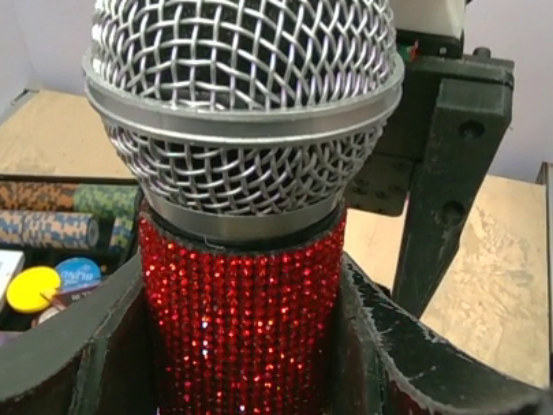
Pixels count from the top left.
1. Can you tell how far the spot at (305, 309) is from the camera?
~105 millimetres
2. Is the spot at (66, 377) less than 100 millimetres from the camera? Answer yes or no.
yes
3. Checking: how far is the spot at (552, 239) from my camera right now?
~630 millimetres
